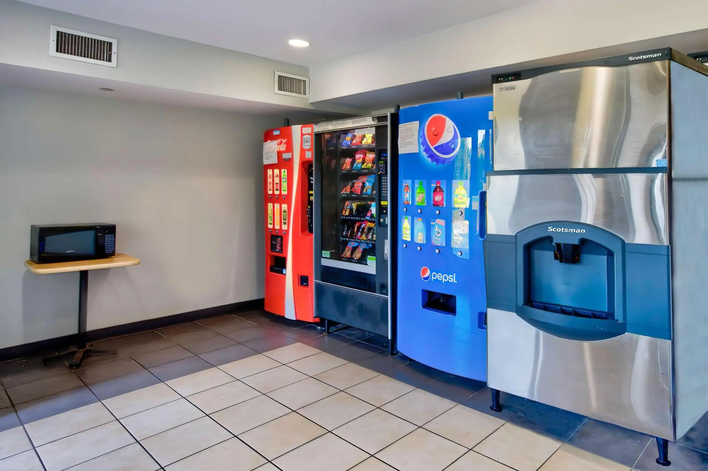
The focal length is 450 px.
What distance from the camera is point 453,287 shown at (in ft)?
10.4

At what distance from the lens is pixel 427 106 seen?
127 inches

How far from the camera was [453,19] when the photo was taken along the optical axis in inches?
130

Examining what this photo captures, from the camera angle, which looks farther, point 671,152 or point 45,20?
point 45,20

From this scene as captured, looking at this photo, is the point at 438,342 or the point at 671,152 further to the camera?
the point at 438,342

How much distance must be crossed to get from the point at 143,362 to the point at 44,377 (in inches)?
26.1

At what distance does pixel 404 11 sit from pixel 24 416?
3.58 metres

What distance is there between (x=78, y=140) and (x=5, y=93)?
1.96 feet

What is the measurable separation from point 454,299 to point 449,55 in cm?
189

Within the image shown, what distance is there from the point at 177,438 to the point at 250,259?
9.46 ft

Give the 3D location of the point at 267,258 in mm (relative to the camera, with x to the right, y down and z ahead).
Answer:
(-928, 248, 4867)

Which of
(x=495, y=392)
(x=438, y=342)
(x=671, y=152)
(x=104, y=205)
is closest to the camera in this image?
(x=671, y=152)

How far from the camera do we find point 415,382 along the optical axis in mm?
3238

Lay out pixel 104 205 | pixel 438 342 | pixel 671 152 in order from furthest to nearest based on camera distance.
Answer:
pixel 104 205
pixel 438 342
pixel 671 152

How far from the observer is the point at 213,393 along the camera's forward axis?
3.06m

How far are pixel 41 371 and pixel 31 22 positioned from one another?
2513 mm

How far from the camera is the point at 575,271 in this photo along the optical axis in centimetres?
239

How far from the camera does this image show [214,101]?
4.28 metres

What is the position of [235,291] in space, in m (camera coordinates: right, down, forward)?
(-1.34, 0.64, 5.14)

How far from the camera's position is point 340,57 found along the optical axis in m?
4.33

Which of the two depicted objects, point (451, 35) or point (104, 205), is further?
point (104, 205)

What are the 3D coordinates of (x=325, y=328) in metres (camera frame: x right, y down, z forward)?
(-0.28, 0.91, 4.41)

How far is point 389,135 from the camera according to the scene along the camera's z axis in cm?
356
